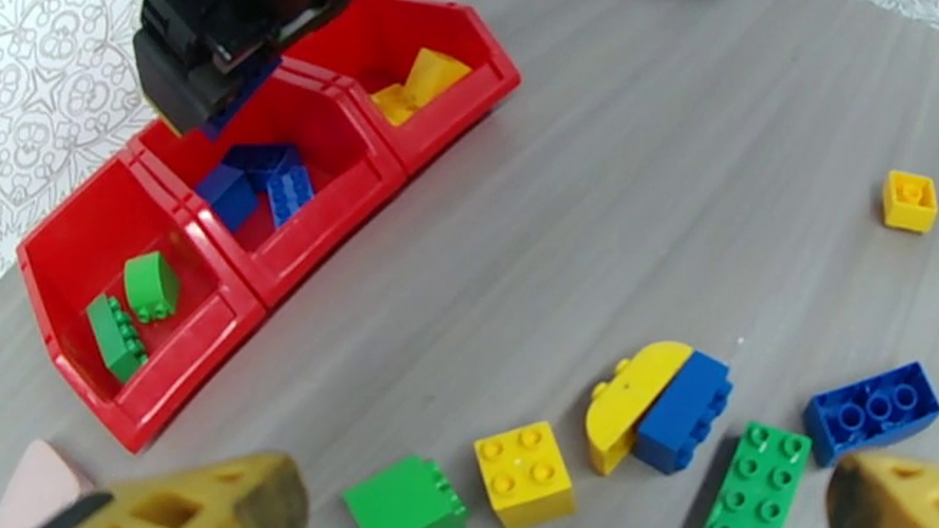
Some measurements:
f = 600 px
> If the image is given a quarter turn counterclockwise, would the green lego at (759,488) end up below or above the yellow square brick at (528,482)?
above
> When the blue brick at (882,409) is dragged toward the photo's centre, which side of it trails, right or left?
right
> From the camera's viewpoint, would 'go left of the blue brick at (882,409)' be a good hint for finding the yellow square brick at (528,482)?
yes
